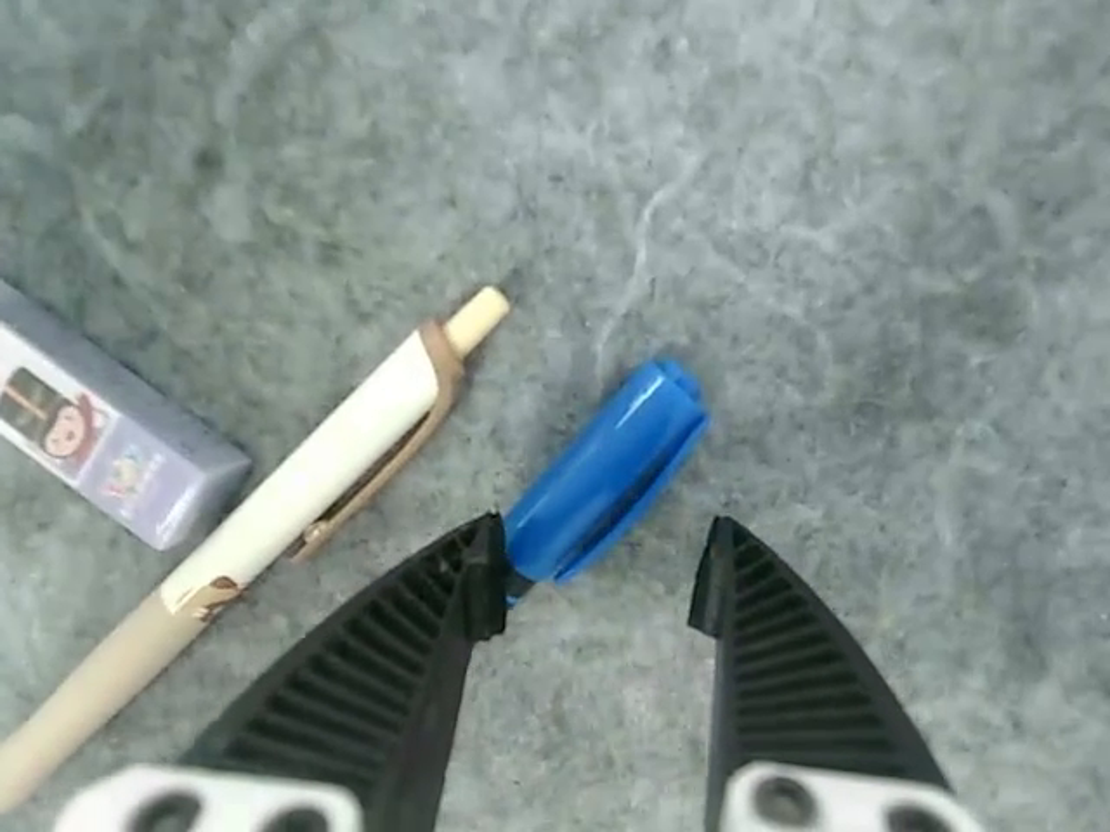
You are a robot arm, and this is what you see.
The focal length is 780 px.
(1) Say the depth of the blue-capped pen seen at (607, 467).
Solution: 12.2 centimeters
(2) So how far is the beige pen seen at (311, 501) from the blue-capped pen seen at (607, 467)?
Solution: 5.1 centimeters
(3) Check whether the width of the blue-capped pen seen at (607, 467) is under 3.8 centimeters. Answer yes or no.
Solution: Yes
